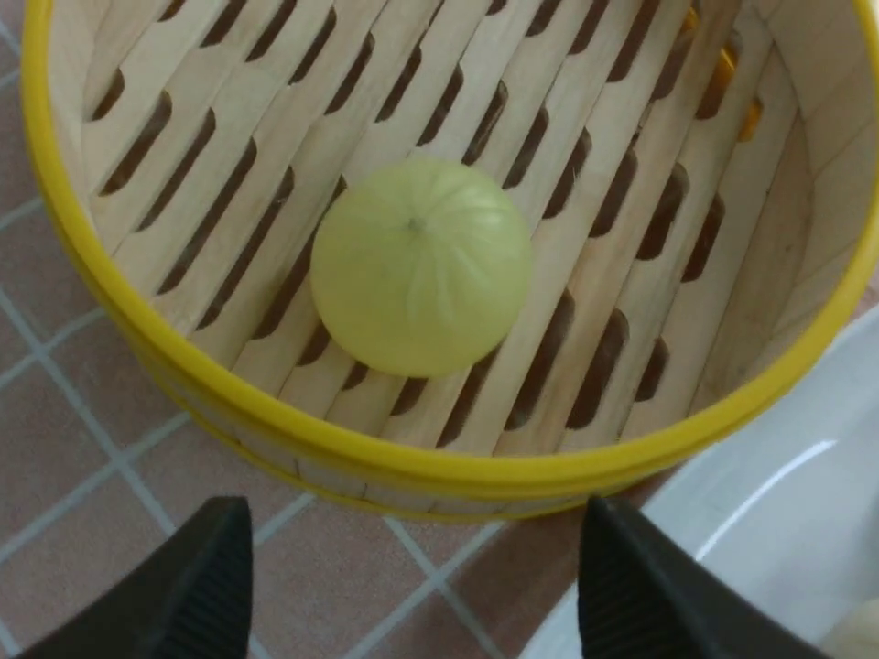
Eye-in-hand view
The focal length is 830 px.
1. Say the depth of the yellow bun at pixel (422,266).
18.9 centimeters
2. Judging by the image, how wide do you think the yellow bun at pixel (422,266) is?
5.8 centimeters
